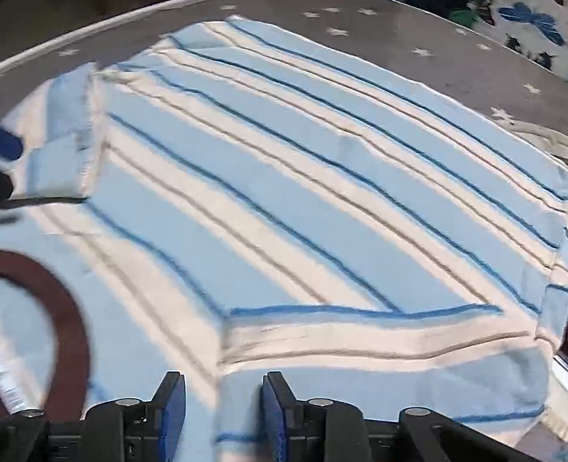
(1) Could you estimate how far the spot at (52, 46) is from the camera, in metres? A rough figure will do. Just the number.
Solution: 0.44
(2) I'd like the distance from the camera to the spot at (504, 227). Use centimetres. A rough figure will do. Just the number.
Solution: 27
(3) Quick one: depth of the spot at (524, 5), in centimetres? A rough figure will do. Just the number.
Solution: 136
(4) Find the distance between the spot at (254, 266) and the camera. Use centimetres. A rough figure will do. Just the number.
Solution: 22
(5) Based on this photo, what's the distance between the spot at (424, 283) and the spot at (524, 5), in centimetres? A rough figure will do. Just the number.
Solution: 167
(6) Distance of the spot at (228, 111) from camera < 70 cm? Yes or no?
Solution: yes
